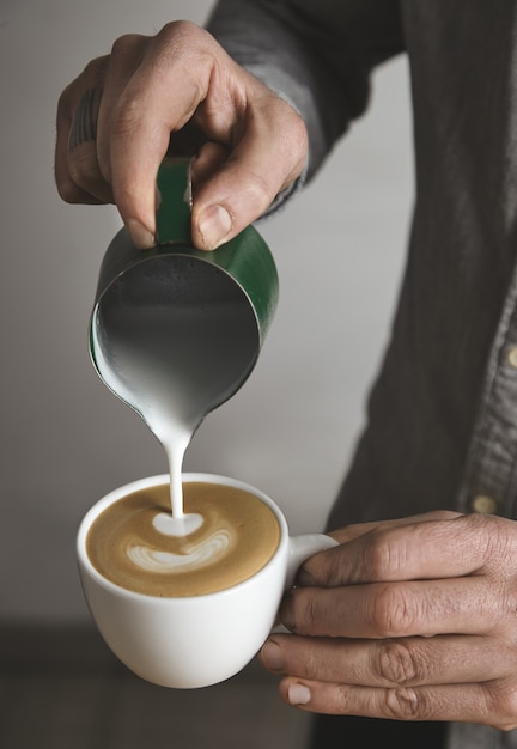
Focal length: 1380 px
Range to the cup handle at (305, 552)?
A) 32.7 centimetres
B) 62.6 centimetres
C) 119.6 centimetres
B) 62.6 centimetres
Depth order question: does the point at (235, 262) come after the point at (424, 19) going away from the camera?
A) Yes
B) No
B) No
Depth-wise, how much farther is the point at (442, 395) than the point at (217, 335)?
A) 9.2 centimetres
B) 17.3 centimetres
B) 17.3 centimetres
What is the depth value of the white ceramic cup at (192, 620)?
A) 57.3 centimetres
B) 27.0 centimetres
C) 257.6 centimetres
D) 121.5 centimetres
A) 57.3 centimetres
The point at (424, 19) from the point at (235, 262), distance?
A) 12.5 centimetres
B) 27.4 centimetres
B) 27.4 centimetres
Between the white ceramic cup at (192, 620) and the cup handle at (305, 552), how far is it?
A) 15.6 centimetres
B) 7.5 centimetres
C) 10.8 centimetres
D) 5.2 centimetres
B) 7.5 centimetres
